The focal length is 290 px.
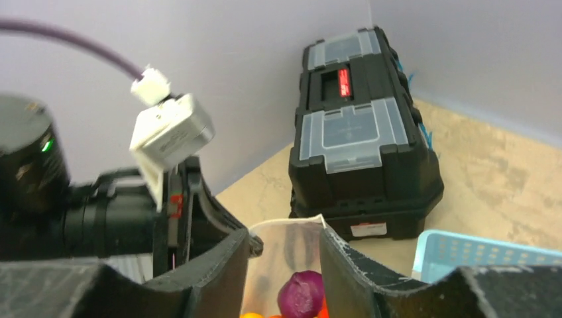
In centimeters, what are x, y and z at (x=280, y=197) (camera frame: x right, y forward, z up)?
(-1.3, 63.5, -7.8)

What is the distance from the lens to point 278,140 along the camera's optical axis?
2.491 feet

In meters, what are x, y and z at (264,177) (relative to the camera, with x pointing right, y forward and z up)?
(-0.053, 0.699, -0.037)

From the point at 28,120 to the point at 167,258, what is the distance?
12.4cm

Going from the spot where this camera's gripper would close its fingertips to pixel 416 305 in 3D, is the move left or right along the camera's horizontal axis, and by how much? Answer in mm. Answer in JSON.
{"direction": "right", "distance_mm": 22}

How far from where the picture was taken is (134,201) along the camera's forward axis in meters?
0.214

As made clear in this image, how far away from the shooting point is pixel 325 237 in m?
0.124

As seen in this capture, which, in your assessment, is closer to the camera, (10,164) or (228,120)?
(10,164)

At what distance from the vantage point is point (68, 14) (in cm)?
43.3

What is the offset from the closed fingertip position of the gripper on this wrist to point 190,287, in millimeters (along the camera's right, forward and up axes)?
(-19, -81, 8)

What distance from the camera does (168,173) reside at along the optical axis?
0.641 ft

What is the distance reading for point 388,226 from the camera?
451 mm

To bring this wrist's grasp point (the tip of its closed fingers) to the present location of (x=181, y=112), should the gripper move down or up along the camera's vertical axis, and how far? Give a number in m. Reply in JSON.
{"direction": "up", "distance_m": 0.066}

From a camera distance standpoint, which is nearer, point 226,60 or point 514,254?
point 514,254

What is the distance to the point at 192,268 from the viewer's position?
0.085 metres

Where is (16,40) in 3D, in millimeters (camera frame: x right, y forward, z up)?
(-394, 418, 178)

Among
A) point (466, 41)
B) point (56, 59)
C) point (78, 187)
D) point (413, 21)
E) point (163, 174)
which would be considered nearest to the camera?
point (163, 174)

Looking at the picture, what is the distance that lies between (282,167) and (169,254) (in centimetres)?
49.4

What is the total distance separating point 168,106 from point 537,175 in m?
0.593

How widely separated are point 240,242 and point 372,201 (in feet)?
1.055

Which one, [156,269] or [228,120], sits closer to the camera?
[156,269]

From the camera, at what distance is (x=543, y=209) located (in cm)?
44.5

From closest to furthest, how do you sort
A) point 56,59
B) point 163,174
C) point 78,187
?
point 163,174, point 78,187, point 56,59

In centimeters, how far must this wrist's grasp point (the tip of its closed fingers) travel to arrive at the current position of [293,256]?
20.8

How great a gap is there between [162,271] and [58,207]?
0.082 meters

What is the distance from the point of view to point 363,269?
86mm

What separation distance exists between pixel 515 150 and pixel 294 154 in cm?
43.6
